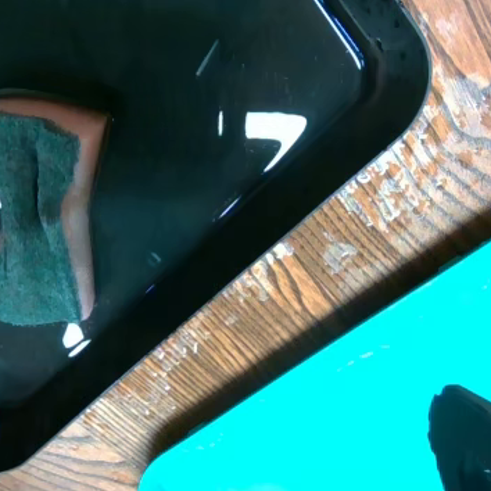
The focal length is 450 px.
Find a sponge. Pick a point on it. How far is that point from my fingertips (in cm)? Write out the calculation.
Where the fingertips would meet: pixel (209, 405), depth: about 9.5 cm
Sponge: pixel (32, 139), depth: about 16.1 cm
Forward = object depth - fingertip depth = 16.1 - 9.5 = 6.6 cm
Right of the fingertips: about -6.4 cm
Down from the fingertips: about -7.2 cm
Total distance = sqrt(forward^2 + right^2 + down^2) = sqrt(6.6^2 + (-6.4)^2 + (-7.2)^2) = 11.7 cm
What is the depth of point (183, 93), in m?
0.188
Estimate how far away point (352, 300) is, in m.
0.245
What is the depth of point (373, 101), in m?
0.186
